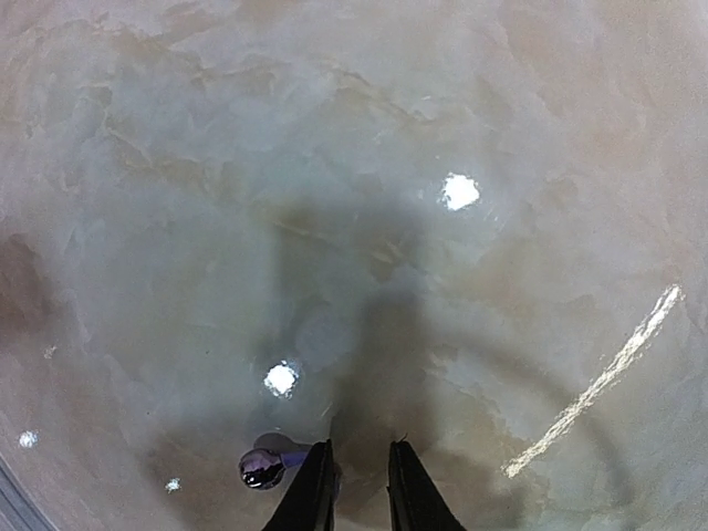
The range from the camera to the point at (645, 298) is 8.4 centimetres.
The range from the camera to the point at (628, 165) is 8.2 centimetres.
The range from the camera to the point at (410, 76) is 8.8 centimetres.
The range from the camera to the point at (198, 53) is 9.5 centimetres.
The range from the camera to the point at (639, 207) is 8.2 centimetres.
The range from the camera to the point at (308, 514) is 6.1 centimetres.
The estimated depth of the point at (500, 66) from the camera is 8.5 centimetres.
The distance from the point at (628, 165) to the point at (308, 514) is 11.4 centimetres.
